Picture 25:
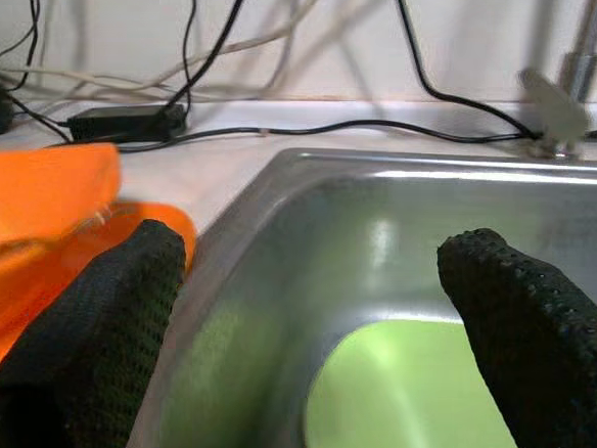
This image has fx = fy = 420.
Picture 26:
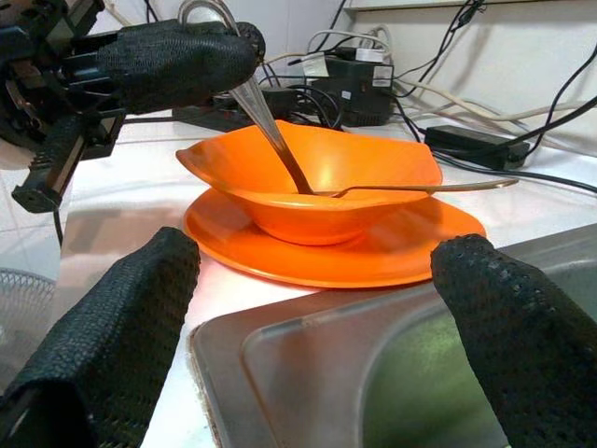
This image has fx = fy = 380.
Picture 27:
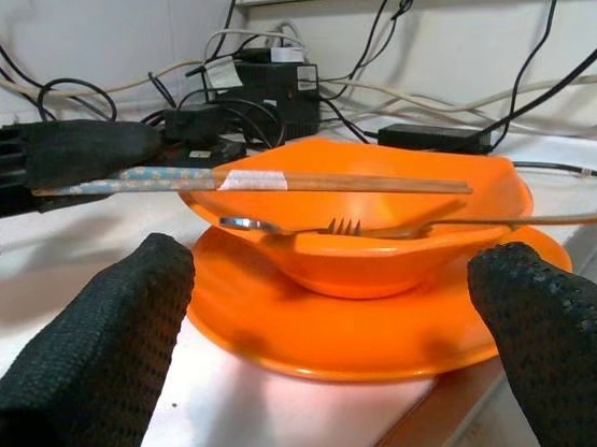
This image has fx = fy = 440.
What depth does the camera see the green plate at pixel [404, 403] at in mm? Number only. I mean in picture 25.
344
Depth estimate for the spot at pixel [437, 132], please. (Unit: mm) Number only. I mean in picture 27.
529
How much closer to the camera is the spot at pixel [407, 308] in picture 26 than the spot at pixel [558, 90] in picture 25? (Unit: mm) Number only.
96
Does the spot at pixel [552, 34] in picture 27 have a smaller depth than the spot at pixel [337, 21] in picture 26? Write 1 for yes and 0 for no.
1
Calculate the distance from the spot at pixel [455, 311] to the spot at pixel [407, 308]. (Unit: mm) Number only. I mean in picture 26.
142
